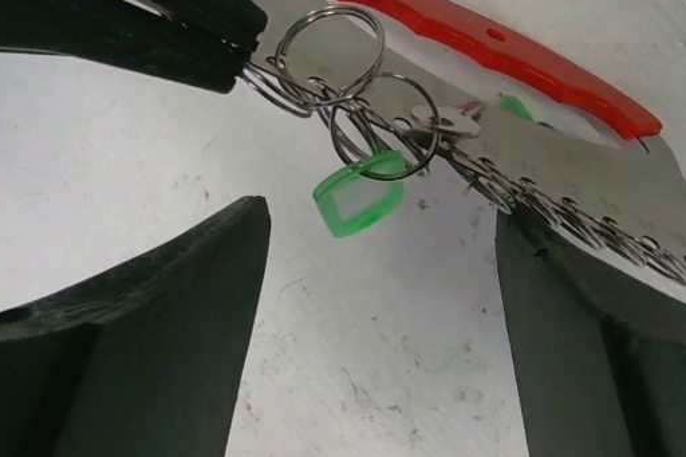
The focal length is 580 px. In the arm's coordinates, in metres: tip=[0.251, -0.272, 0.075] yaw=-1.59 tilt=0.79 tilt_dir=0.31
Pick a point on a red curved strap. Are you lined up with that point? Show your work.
Red curved strap: pixel (437, 18)
Spot straight below the gripper: (444, 166)
Offset right in the image ~ 0.005 m
Offset up in the image ~ 0.050 m
Image right, in the arm's axes = (cos(yaw), sin(yaw)) = (cos(-1.59), sin(-1.59)) = (-0.019, -1.000)
Image up, in the arm's axes = (-sin(yaw), cos(yaw)) = (1.000, -0.019)
Move = offset right * image right + offset up * image up = 0.005 * (-0.019, -1.000) + 0.050 * (1.000, -0.019) = (0.050, -0.006) m
New position = tip + move = (0.251, -0.272) + (0.050, -0.006) = (0.301, -0.278) m
Distance to move = sqrt(0.050**2 + (-0.006)**2) = 0.050 m
Lined up (within 0.02 m)? 0.050 >= 0.02, so no
